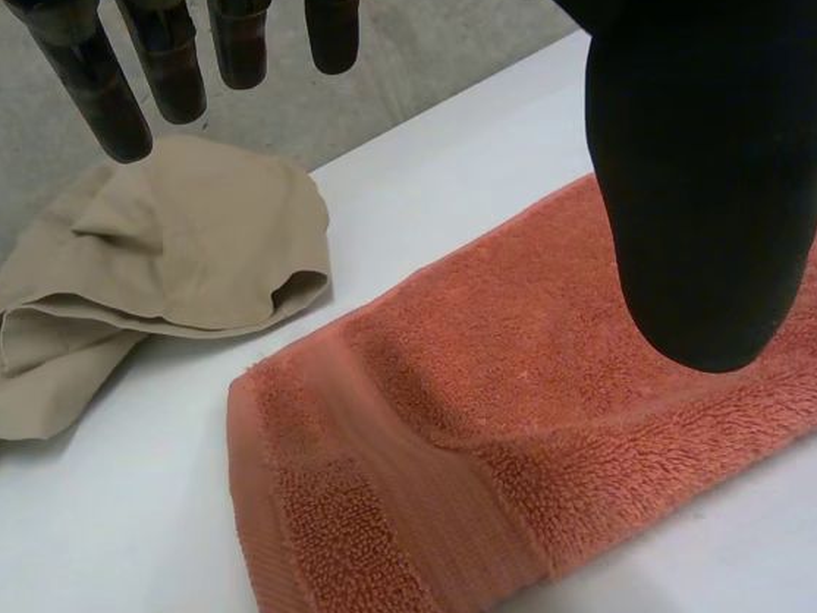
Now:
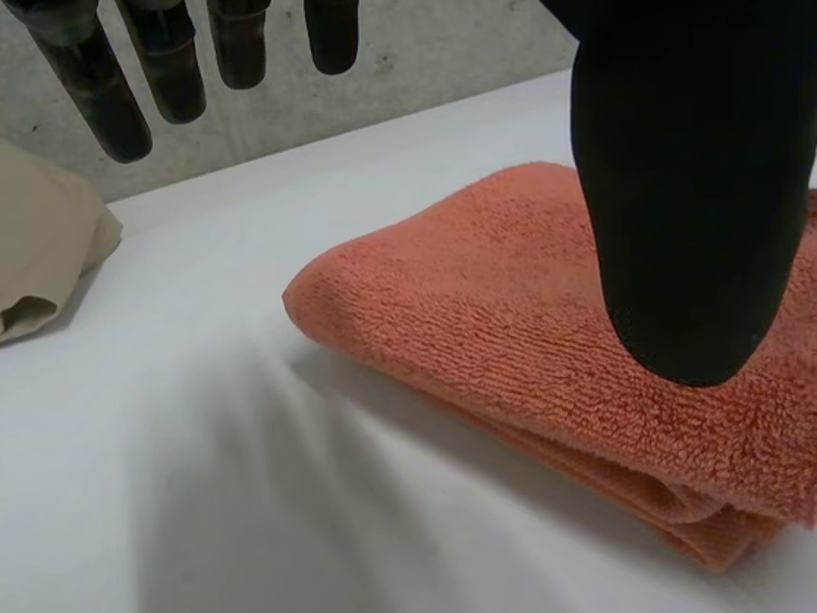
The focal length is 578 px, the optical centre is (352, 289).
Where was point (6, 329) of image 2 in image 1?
[276, 310]
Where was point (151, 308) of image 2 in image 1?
[416, 266]
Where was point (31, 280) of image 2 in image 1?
[294, 256]
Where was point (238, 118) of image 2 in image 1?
[391, 76]
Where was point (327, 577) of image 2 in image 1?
out of view
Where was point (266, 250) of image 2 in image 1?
[505, 189]
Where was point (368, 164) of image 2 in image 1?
[559, 90]
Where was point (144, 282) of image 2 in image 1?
[385, 245]
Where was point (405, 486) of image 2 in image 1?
out of view
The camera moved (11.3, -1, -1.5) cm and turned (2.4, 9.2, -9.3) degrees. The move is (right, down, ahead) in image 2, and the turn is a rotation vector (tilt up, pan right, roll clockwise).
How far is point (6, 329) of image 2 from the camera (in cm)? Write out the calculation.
In image 1: (276, 310)
Lens distortion: small
Without the rotation = (276, 310) rotated by (-2.4, -9.2, 9.3) degrees = (174, 315)
Parallax in x = 174 - 6 = 168 px
Pixels from centre = 174 - 352 = -178 px
Depth = (focal length * move right - pixels from centre * move ahead) / parallax = (578 * 11.3 - (-178) * (-1.5)) / 168 = (6531.4 - 267) / 168 = 6264.4 / 168 = 37.3 cm
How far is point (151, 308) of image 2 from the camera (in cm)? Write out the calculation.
In image 1: (416, 266)
Lens distortion: small
Without the rotation = (416, 266) rotated by (-2.4, -9.2, 9.3) degrees = (324, 293)
Parallax in x = 324 - 151 = 173 px
Pixels from centre = 324 - 352 = -28 px
Depth = (focal length * move right - pixels from centre * move ahead) / parallax = (578 * 11.3 - (-28) * (-1.5)) / 173 = (6531.4 - 42) / 173 = 6489.4 / 173 = 37.5 cm
